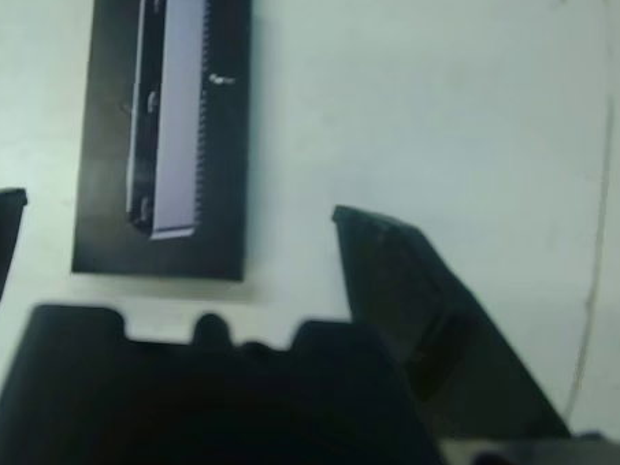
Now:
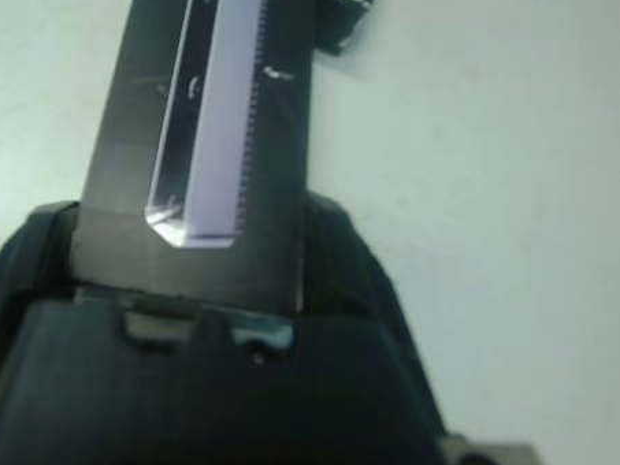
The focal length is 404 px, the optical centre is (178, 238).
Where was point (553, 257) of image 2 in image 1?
[479, 119]
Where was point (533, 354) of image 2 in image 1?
[467, 213]
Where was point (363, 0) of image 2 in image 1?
out of view
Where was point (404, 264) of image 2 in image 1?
[338, 174]
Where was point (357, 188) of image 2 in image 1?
[284, 119]
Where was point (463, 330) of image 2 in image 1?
[399, 213]
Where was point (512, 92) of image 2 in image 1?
out of view
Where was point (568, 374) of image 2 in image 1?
[504, 219]
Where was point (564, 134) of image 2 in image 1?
out of view
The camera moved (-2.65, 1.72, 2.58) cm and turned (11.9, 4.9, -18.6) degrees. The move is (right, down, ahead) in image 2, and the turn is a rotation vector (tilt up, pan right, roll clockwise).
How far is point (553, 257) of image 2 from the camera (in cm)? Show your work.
Same point in image 1: (479, 119)
Lens distortion: small
Corrected for the turn = (479, 119) rotated by (-11.9, -4.9, 18.6) degrees = (432, 297)
Shift in x = 432 - 553 = -121 px
Pixels from centre = 432 - 178 = 254 px
Depth = (focal length × move right - pixels from centre × move ahead) / shift = (404 × (-2.65) - 254 × 2.58) / (-121) = (-1070.6 - 655.32) / (-121) = -1725.92 / (-121) = 14.3 cm
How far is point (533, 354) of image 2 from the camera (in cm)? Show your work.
Same point in image 1: (467, 213)
Lens distortion: small
Corrected for the turn = (467, 213) rotated by (-11.9, -4.9, 18.6) degrees = (406, 381)
Shift in x = 406 - 533 = -127 px
Pixels from centre = 406 - 178 = 228 px
Depth = (focal length × move right - pixels from centre × move ahead) / shift = (404 × (-2.65) - 228 × 2.58) / (-127) = (-1070.6 - 588.24) / (-127) = -1658.84 / (-127) = 13.1 cm
